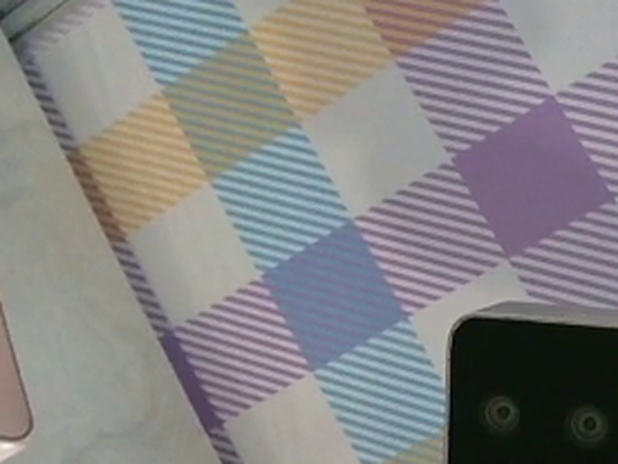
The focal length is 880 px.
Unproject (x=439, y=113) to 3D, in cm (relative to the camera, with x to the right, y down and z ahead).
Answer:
(10.1, -8.9, 68.3)

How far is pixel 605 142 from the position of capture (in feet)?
2.11

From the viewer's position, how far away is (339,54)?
0.71 m

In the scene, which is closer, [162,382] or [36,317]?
[36,317]

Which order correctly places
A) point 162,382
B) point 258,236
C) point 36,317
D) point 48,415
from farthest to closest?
point 258,236 → point 162,382 → point 36,317 → point 48,415

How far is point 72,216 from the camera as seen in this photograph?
65.9 centimetres

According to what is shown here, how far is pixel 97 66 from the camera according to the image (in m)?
0.78

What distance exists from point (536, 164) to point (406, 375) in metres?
0.19

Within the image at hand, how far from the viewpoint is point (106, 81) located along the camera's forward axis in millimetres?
772

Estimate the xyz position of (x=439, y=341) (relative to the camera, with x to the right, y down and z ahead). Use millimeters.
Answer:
(101, 84, 665)

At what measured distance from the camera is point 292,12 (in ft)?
2.39

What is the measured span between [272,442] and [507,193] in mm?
269

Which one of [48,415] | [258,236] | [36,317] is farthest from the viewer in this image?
[258,236]

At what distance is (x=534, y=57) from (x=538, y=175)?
0.09 m

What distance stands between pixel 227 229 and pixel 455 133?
19.8 cm

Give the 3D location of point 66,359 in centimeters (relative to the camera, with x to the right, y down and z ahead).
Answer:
(-14.8, 7.9, 54.2)

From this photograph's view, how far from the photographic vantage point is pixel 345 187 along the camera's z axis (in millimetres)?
701

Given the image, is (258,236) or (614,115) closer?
(614,115)

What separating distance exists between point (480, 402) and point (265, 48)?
0.59m

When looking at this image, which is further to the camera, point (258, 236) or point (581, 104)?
point (258, 236)

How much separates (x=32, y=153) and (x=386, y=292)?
0.914 ft

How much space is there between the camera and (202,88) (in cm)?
74.5

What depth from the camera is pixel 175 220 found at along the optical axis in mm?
742
